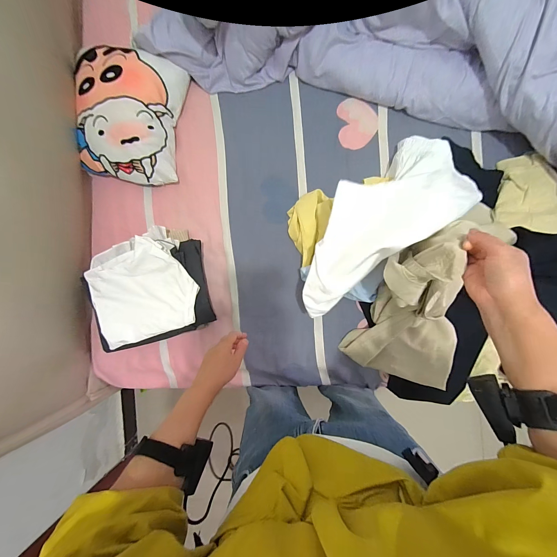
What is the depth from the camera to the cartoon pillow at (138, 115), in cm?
81.8
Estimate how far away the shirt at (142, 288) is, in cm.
72.2
